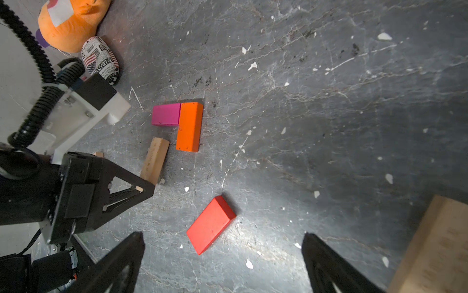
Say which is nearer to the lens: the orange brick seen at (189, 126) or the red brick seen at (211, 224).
red brick
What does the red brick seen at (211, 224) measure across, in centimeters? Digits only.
3.1
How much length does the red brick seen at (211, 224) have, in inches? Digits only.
2.6
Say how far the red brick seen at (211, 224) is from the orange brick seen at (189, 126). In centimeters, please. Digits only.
11.3
